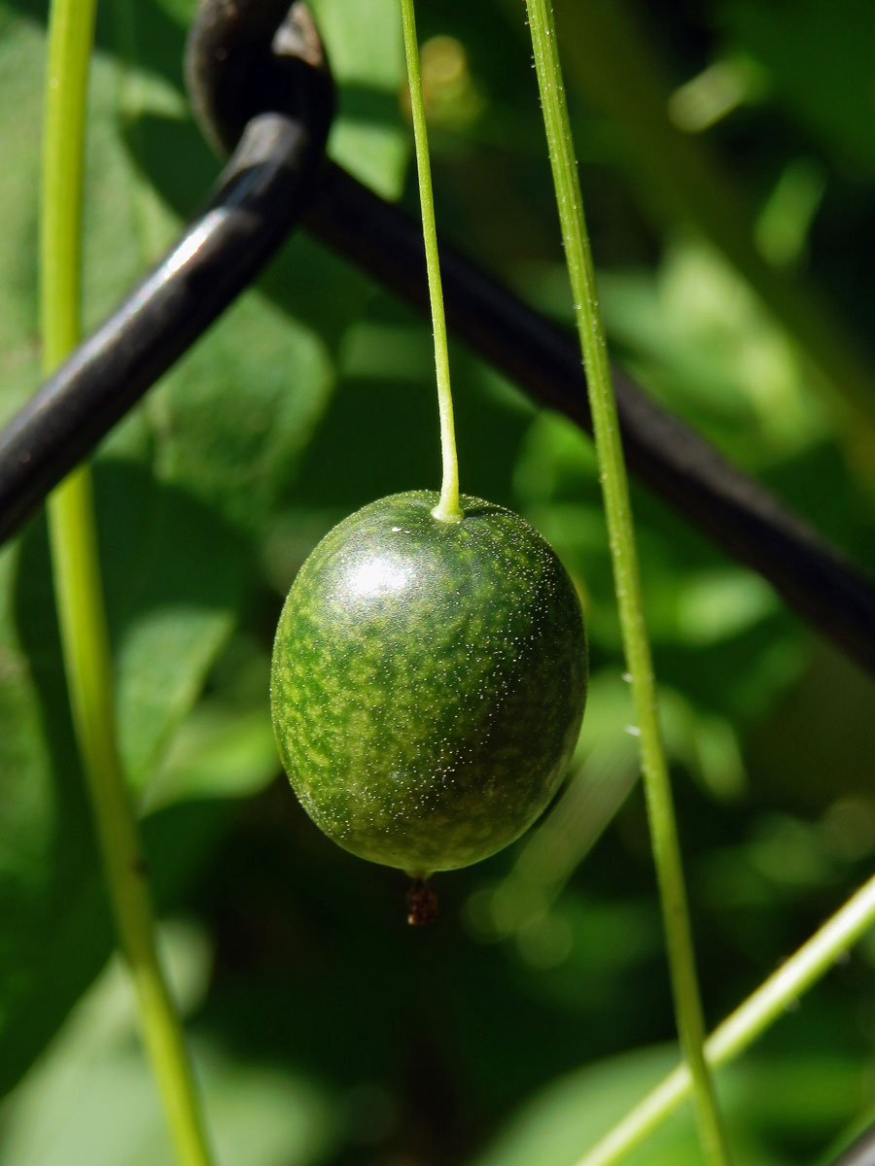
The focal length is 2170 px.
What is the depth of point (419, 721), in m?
0.10
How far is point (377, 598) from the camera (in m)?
0.10
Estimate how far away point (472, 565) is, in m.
0.10
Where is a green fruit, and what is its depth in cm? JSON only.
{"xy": [428, 680], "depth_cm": 10.2}
